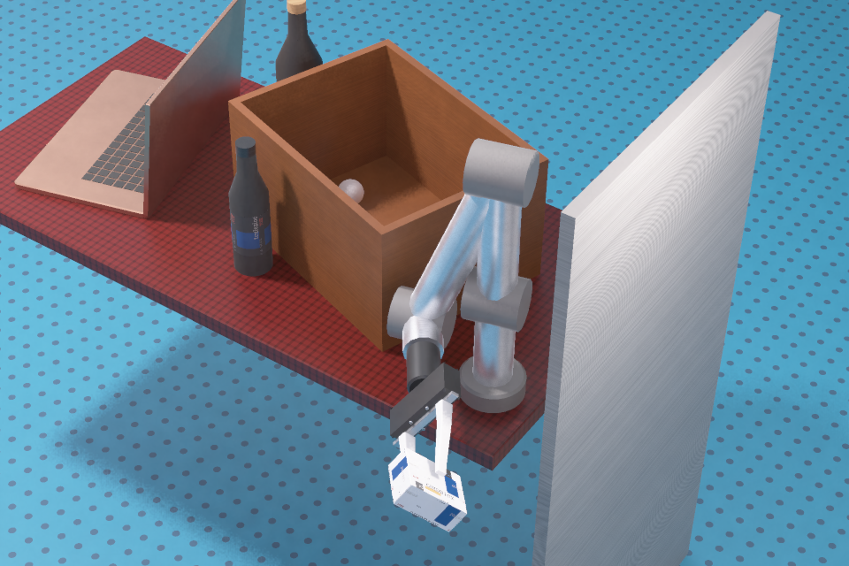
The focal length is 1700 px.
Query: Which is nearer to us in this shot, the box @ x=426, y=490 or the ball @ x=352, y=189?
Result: The box.
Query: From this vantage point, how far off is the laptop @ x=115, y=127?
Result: About 2.89 meters.
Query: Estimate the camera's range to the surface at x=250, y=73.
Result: About 4.21 meters.
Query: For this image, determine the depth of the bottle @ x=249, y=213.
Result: About 2.53 meters.
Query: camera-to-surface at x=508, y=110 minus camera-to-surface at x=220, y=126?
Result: About 1.19 meters.
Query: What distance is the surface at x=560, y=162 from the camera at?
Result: About 3.94 meters.
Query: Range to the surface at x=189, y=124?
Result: About 2.76 meters.
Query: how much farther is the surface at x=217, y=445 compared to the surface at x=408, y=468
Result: About 1.11 meters.
